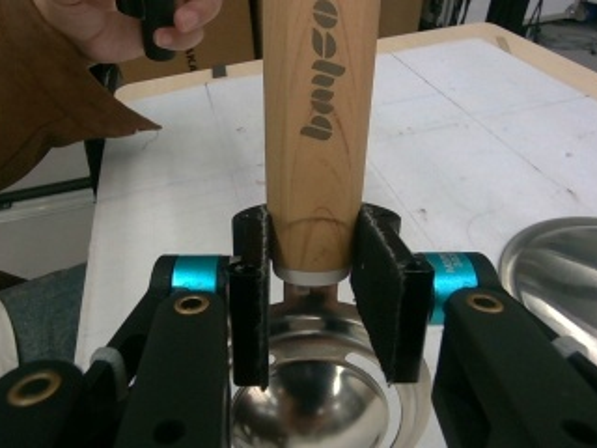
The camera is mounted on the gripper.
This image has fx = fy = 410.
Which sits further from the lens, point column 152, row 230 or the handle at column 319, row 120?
point column 152, row 230
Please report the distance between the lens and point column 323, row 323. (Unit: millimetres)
98
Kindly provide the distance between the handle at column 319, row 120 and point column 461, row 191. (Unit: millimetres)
286
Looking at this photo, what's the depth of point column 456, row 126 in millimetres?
412
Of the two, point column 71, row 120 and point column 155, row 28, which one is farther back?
point column 71, row 120
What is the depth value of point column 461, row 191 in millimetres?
339
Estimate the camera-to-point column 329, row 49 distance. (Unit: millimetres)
80
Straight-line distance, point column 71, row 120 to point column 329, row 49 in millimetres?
303
